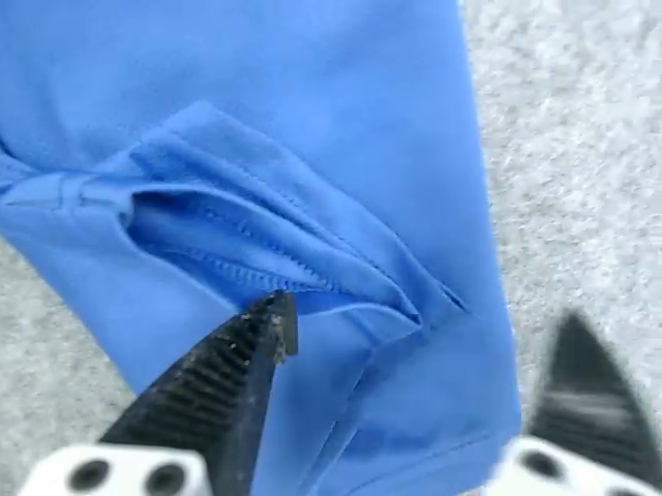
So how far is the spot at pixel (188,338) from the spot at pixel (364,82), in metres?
roughly 0.091 m

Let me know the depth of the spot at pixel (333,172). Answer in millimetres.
roughly 137 mm

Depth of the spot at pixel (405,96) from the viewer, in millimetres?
roughly 130 mm

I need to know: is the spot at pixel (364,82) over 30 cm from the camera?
no

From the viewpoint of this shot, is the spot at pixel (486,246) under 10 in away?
yes

